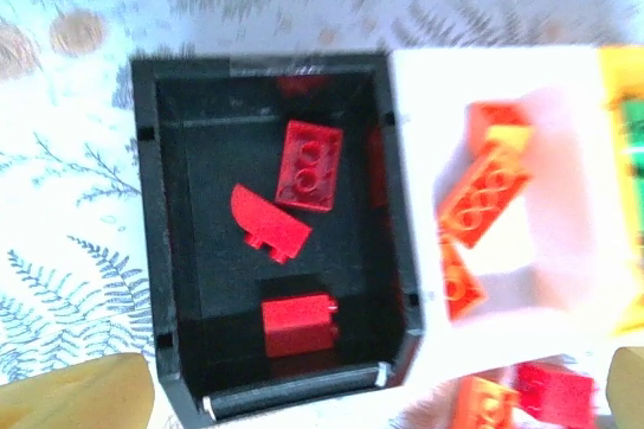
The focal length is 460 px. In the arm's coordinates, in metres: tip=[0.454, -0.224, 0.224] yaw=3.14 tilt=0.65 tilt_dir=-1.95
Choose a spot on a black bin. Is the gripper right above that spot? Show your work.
Black bin: pixel (150, 213)
Going straight down, the gripper lands at: (293, 307)
Gap right in the image: about -0.067 m
Gap up in the image: about 0.046 m
Image right, in the arm's axes = (cos(yaw), sin(yaw)) = (cos(3.14), sin(3.14)) = (-1.000, 0.002)
Image up, in the arm's axes = (-sin(yaw), cos(yaw)) = (-0.002, -1.000)
Move = gap right * image right + gap up * image up = -0.067 * (-1.000, 0.002) + 0.046 * (-0.002, -1.000) = (0.067, -0.046) m
New position = tip + move = (0.454, -0.224) + (0.067, -0.046) = (0.521, -0.270) m
Distance to move = sqrt(0.067^2 + (-0.046)^2) = 0.081 m
Lined up (within 0.02 m)? 0.081 >= 0.02, so no
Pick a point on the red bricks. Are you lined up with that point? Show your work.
Red bricks: pixel (308, 164)
Going straight down, the gripper lands at: (293, 307)
Gap right in the image: about 0.007 m
Gap up in the image: about 0.083 m
Image right, in the arm's axes = (cos(yaw), sin(yaw)) = (cos(3.14), sin(3.14)) = (-1.000, 0.002)
Image up, in the arm's axes = (-sin(yaw), cos(yaw)) = (-0.002, -1.000)
Move = gap right * image right + gap up * image up = 0.007 * (-1.000, 0.002) + 0.083 * (-0.002, -1.000) = (-0.007, -0.083) m
New position = tip + move = (0.454, -0.224) + (-0.007, -0.083) = (0.447, -0.307) m
Distance to move = sqrt((-0.007)^2 + (-0.083)^2) = 0.083 m
Lined up (within 0.02 m)? 0.083 >= 0.02, so no
